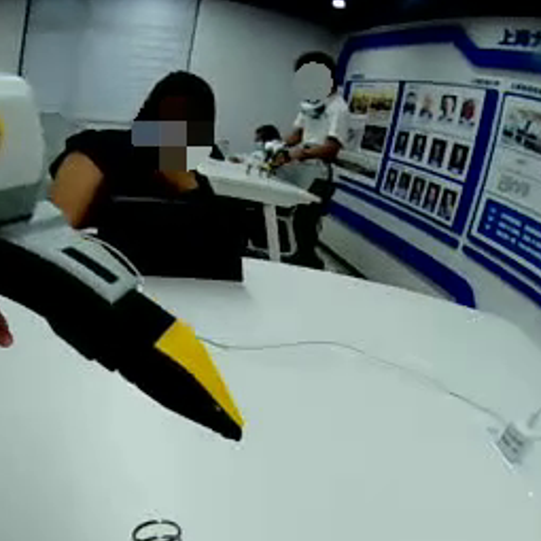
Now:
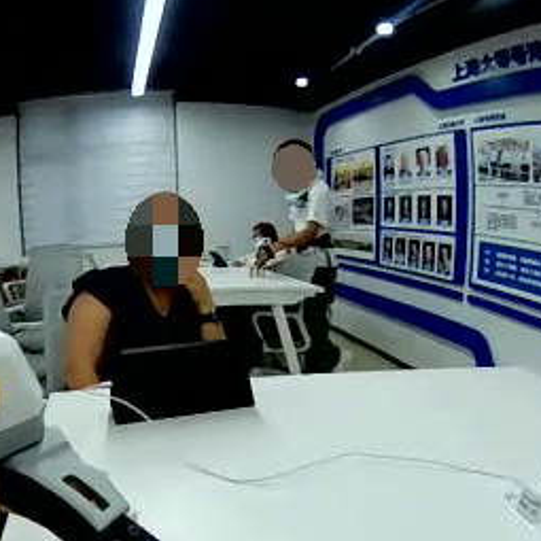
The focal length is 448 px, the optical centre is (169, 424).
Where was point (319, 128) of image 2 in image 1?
[346, 49]
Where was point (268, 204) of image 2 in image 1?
[277, 109]
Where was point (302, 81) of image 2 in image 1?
[339, 2]
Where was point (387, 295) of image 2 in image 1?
[381, 224]
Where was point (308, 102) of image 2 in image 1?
[341, 23]
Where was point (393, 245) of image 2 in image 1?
[397, 177]
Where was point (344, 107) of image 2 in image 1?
[377, 36]
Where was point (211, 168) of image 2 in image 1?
[226, 64]
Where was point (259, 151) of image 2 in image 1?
[280, 58]
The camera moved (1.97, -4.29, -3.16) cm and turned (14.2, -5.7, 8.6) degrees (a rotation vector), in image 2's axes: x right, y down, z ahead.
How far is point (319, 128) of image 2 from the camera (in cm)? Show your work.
Same point in image 1: (346, 49)
Lens distortion: too large to triangulate
Depth by eye ≈ 386.1 cm
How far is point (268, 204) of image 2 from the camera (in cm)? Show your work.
Same point in image 1: (277, 109)
Lens distortion: too large to triangulate
Depth by eye ≈ 434.3 cm
